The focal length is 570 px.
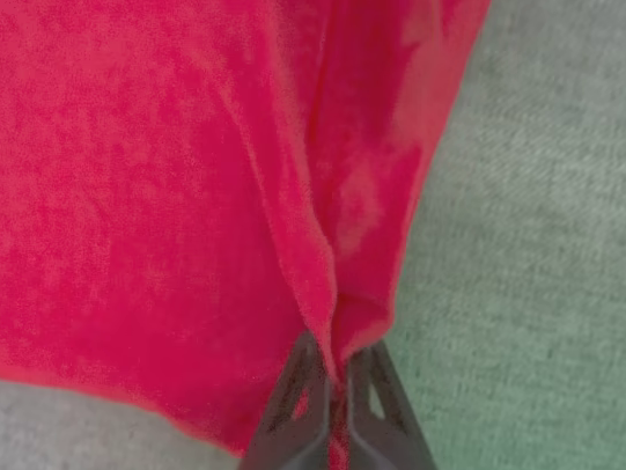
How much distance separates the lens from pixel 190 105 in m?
0.102

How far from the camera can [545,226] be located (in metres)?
0.097

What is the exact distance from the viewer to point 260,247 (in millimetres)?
99

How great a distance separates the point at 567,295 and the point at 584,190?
18 millimetres

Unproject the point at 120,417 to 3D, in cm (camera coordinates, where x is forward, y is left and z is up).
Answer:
(10.6, 3.6, -3.4)

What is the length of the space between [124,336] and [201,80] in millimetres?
47

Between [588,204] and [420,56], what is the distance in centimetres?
3.8

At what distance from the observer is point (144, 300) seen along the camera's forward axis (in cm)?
10.2

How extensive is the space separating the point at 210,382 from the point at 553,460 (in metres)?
0.062

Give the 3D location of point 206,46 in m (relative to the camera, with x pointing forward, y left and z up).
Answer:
(0.100, 0.018, 0.032)

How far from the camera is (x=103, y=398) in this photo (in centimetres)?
10.5

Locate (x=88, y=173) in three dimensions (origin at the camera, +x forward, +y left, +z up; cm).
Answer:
(10.4, 4.0, 1.1)

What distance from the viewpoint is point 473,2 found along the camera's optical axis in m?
0.095

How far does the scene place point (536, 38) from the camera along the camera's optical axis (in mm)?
98

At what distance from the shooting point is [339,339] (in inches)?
3.56

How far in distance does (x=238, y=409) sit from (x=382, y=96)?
0.058 metres

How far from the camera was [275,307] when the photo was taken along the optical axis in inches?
3.86

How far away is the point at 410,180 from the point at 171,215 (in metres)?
0.042
